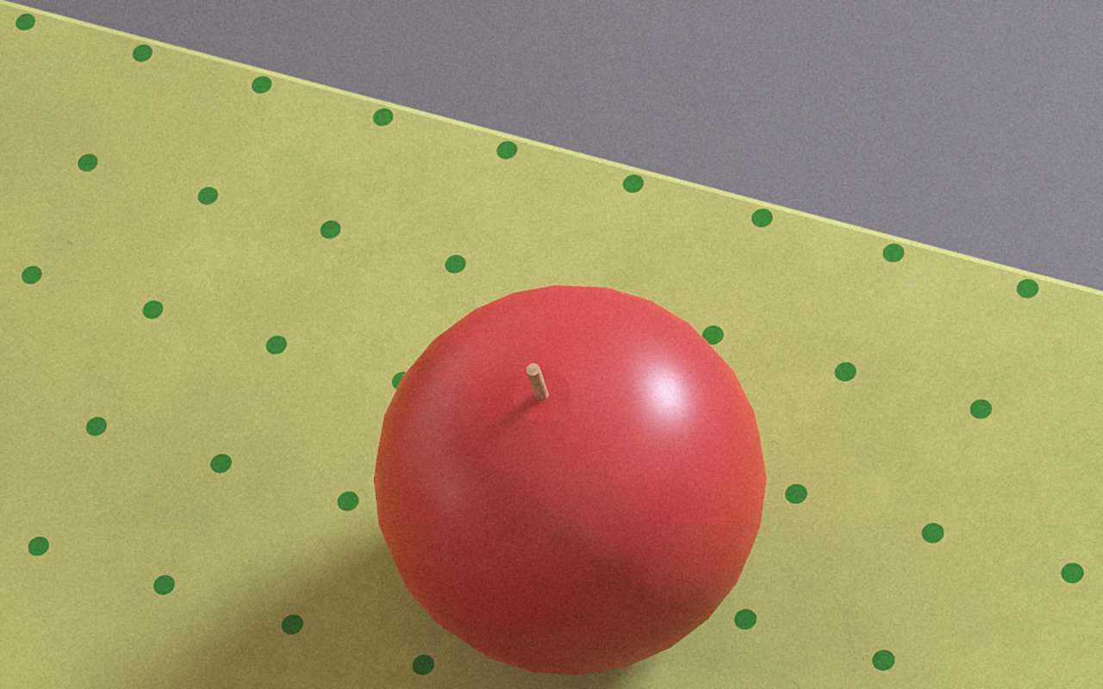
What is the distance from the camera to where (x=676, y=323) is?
0.815 metres

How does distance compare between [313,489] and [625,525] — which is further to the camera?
[313,489]

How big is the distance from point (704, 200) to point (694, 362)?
9.0cm

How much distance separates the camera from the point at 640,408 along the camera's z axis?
793mm

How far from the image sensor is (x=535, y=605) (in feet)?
2.608

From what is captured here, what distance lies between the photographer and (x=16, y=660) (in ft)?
2.832

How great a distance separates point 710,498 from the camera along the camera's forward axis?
31.39 inches

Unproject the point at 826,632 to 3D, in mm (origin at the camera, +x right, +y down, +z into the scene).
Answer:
(54, 56, 838)

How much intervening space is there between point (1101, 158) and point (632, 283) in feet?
2.828

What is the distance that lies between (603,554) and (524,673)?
0.205 ft

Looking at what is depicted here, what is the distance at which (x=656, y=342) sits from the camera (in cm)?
80.4

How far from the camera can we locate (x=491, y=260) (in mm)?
891

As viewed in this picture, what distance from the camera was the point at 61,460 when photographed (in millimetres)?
884

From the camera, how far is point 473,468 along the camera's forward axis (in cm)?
79.3

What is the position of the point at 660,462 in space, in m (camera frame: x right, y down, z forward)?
(0.020, 0.022, 0.791)

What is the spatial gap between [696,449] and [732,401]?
1.7 centimetres

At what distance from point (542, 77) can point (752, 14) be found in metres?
0.091

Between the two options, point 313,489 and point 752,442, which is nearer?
point 752,442

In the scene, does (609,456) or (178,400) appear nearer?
(609,456)

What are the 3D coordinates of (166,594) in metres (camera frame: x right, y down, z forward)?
(-0.078, 0.051, 0.865)

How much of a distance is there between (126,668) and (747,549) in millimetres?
133
